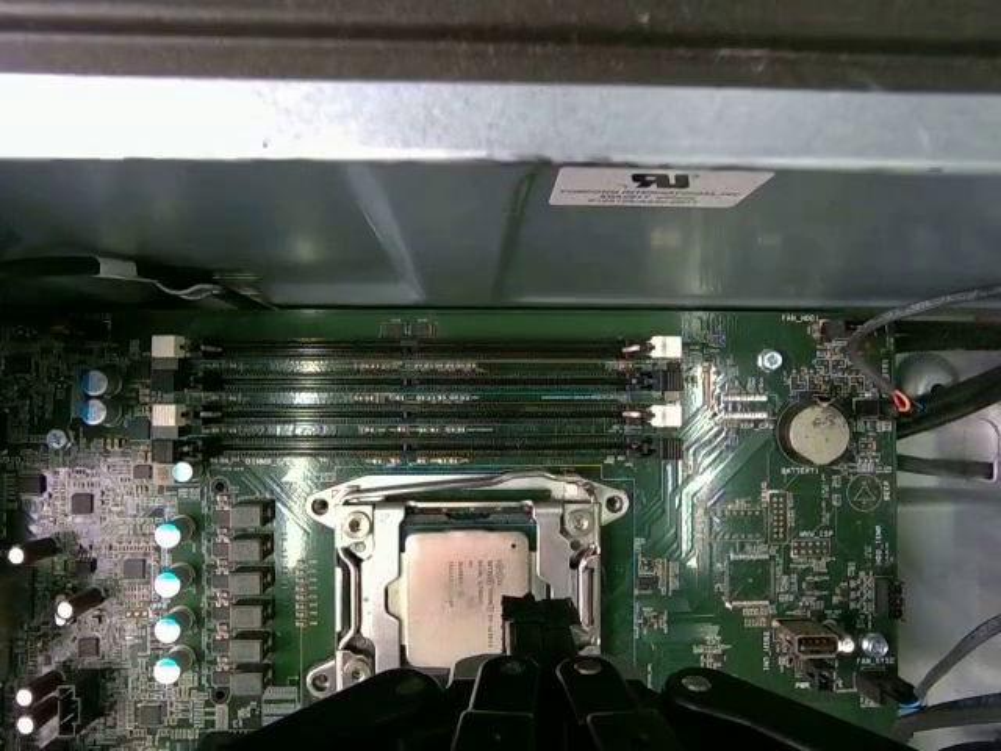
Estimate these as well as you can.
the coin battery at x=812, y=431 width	0.02 metres.
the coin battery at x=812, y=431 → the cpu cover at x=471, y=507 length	0.11 metres.
